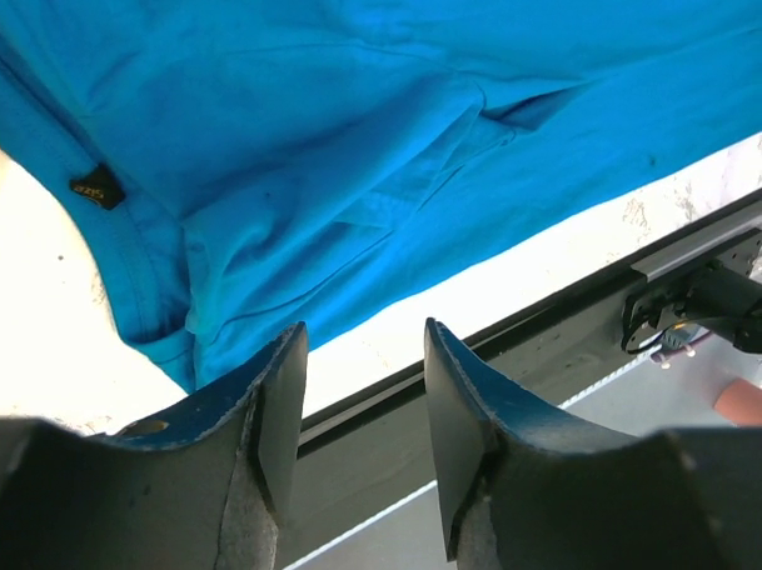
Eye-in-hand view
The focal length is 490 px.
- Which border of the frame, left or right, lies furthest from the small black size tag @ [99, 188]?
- right
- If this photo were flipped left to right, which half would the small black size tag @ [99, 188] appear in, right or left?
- right
